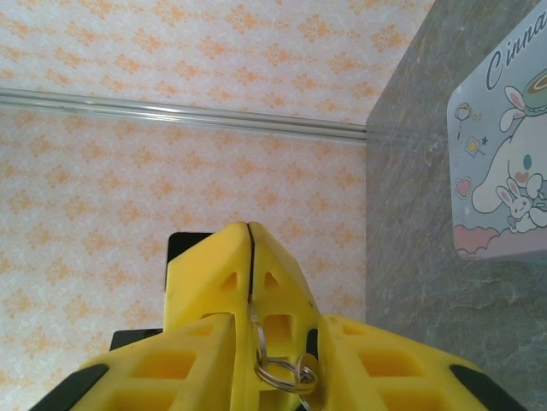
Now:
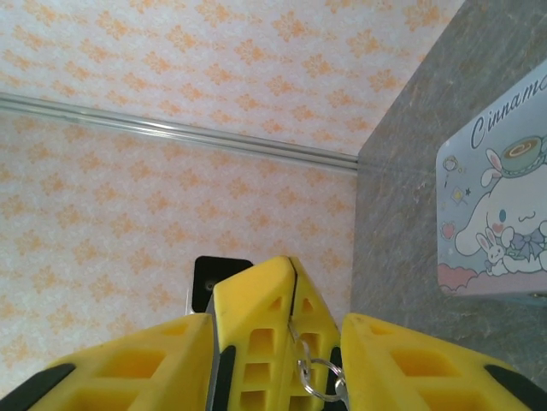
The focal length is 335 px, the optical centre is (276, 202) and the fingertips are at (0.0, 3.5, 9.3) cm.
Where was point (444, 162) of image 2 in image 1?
[456, 111]
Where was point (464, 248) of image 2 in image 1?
[483, 205]
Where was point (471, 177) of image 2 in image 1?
[488, 123]
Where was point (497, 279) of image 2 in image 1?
[522, 236]
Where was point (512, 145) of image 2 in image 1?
[537, 77]
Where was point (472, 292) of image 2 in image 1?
[493, 254]
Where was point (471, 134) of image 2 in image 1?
[486, 74]
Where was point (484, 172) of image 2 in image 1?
[503, 115]
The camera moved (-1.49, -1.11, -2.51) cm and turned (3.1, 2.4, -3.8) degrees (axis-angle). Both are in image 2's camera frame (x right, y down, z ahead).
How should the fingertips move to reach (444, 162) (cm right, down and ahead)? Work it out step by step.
Match in image 1: (456, 111)
Lens distortion: small
Without the rotation = (456, 111) rotated by (-3.1, -2.4, 3.8) degrees = (441, 143)
Disparity in y = 143 - 162 = -19 px
Pixels from centre = 143 - 202 = -59 px
Depth = (focal length × move down - pixels from centre × move ahead) / disparity = (335 × (-1.11) - (-59) × (-2.51)) / (-19) = (-371.85 - 148.09) / (-19) = -519.94 / (-19) = 27.4 cm
Right of the camera = (x - centre x) × depth / focal length = (444 - 276) × 27.4 / 335 = 13.7 cm
Down from the camera = (y - centre y) × depth / focal length = (162 - 202) × 27.4 / 335 = -3.3 cm
Offset = (right, down, depth) - fingertips = (13.7, -3.3, 27.4) - (0.0, 3.5, 9.3) = (13.7, -6.8, 18.1) cm
Is that point where the fingertips would close? no
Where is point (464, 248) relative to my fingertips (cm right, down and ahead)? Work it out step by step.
Match in image 1: (483, 205)
Lens distortion: small
Without the rotation = (483, 205) rotated by (-3.1, -2.4, 3.8) degrees = (463, 236)
Disparity in y = 236 - 248 = -12 px
Pixels from centre = 236 - 202 = 34 px
Depth = (focal length × move down - pixels from centre × move ahead) / disparity = (335 × (-1.11) - 34 × (-2.51)) / (-12) = (-371.85 - (-85.34)) / (-12) = -286.51 / (-12) = 23.9 cm
Right of the camera = (x - centre x) × depth / focal length = (464 - 276) × 23.9 / 335 = 13.4 cm
Down from the camera = (y - centre y) × depth / focal length = (248 - 202) × 23.9 / 335 = 3.3 cm
Offset = (right, down, depth) - fingertips = (13.4, 3.3, 23.9) - (0.0, 3.5, 9.3) = (13.4, -0.2, 14.6) cm
Is that point where the fingertips would close? no
